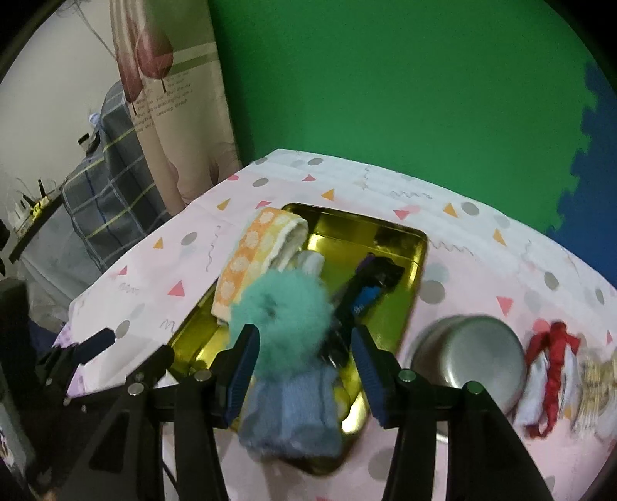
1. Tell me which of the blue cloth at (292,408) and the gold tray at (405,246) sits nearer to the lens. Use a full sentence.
Of the blue cloth at (292,408) and the gold tray at (405,246), the camera is closer to the blue cloth.
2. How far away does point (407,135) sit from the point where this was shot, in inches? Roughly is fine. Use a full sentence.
The camera sees point (407,135) at a depth of 13 in.
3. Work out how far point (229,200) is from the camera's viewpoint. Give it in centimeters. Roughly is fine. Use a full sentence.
Point (229,200) is at a depth of 42 cm.
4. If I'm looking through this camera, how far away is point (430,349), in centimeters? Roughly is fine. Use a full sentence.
The distance between the lens and point (430,349) is 17 cm.
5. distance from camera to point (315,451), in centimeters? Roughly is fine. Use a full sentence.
The range from the camera to point (315,451) is 11 cm.
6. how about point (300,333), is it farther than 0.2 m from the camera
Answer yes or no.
No.
